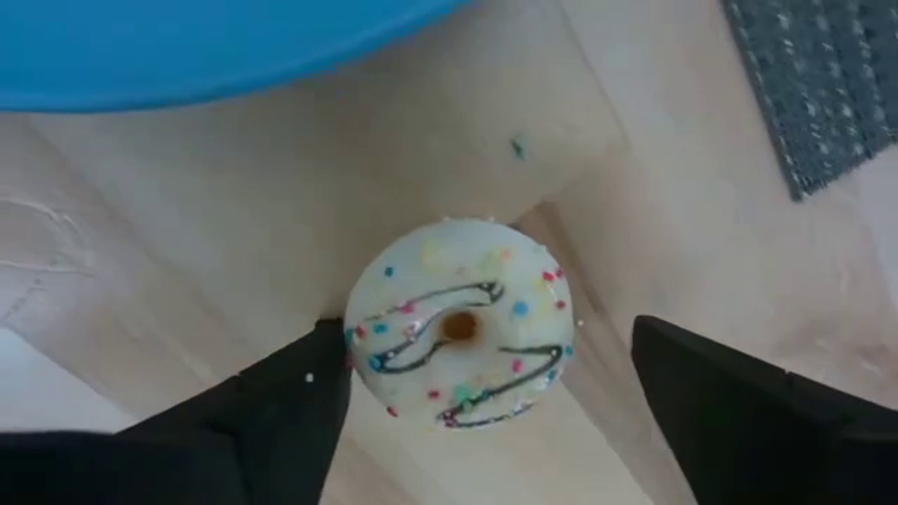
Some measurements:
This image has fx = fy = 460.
Operator: Estimate how far the blue plate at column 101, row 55 sits to the left or right of the gripper tips. No need to be exact.
Robot: 6 centimetres to the left or so.
Operator: From the wrist cam's point of view, where is the cream donut relative to the gripper's aim, horizontally and vertically? No need to be exact.
Robot: Jog 1 centimetre to the left and 1 centimetre up.
Operator: What vertical correction in the tool frame aligns the tool tip with the blue plate? No need to be exact.
Robot: Around 6 centimetres up, I think.
